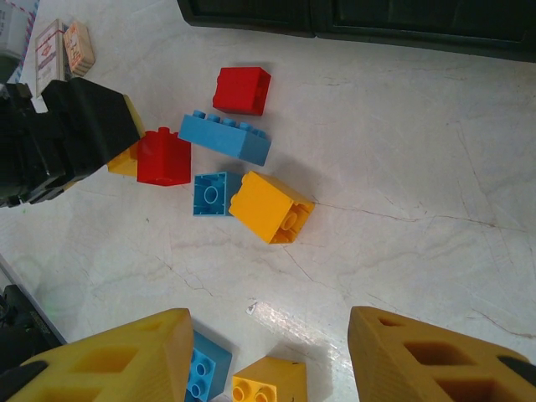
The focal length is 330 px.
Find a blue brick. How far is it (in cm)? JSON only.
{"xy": [240, 141], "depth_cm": 21.9}
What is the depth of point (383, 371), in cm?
6.8
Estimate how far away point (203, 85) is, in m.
0.286
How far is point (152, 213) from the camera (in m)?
0.308
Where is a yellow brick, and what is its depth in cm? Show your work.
Position in the image: (265, 204)
Endpoints: (240, 190), (300, 229)
Span in pixels = sqrt((300 - 240)^2 + (229 - 190)^2) = 72 px
Real span ≈ 4.9 cm
Distance = focal length * real span / span in pixels = 330 * 4.9 / 72 = 22.5 cm
